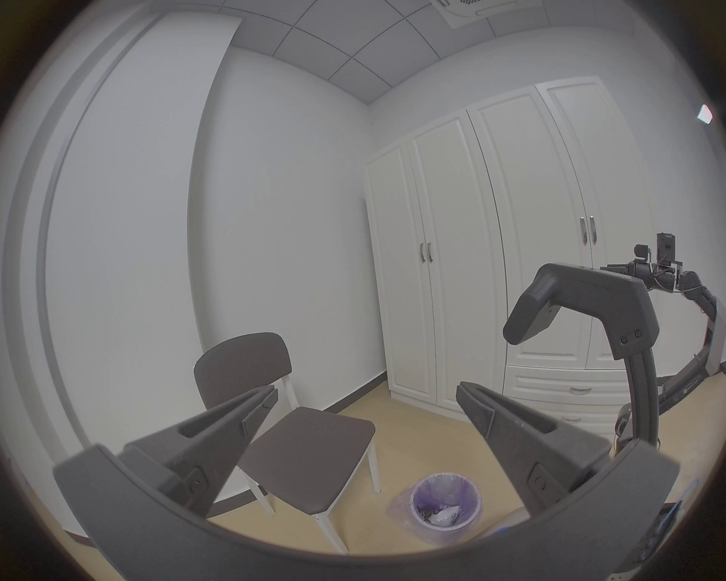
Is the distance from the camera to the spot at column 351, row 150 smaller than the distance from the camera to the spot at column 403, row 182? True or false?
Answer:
false
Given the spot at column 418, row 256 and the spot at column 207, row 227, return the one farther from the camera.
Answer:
the spot at column 418, row 256
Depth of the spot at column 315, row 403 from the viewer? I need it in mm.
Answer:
about 1166 mm
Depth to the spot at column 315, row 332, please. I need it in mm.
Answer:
about 1202 mm
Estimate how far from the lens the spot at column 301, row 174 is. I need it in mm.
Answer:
about 1150 mm
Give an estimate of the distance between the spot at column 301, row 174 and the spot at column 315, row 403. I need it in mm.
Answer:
about 1510 mm
